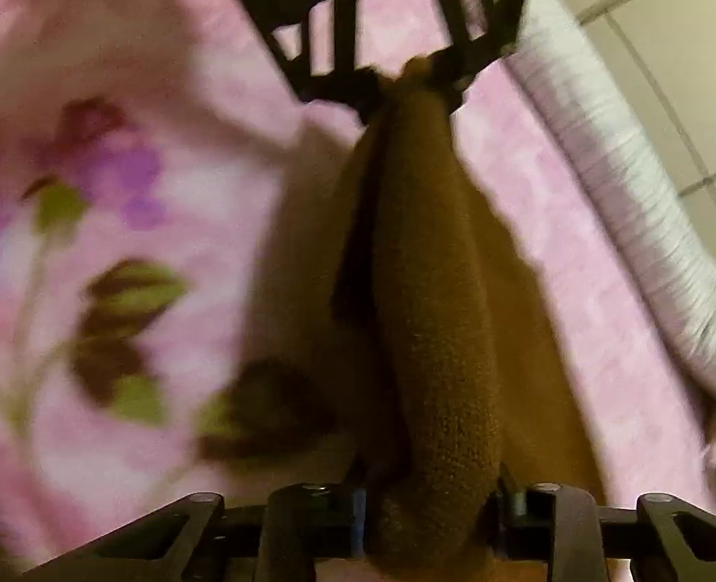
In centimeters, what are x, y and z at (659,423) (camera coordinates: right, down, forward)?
(33.8, 14.5, 48.8)

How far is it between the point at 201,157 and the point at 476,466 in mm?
164

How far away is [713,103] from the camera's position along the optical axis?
1.403m

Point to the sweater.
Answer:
[439,314]

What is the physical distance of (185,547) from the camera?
0.232ft

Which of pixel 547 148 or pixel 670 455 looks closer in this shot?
pixel 670 455

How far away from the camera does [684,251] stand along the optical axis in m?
0.628

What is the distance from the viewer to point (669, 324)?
623 millimetres

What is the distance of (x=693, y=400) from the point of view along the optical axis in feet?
2.212

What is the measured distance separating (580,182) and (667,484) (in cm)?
43.9

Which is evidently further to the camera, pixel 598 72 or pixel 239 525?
pixel 598 72

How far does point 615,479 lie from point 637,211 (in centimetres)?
43.7

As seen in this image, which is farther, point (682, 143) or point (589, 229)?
point (682, 143)

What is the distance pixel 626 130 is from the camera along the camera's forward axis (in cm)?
66.9

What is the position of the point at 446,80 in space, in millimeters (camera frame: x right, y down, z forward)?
(37, -96, 215)

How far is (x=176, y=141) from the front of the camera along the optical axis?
19.4 centimetres

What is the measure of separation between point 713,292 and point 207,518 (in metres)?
0.807

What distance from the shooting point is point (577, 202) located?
0.617 metres
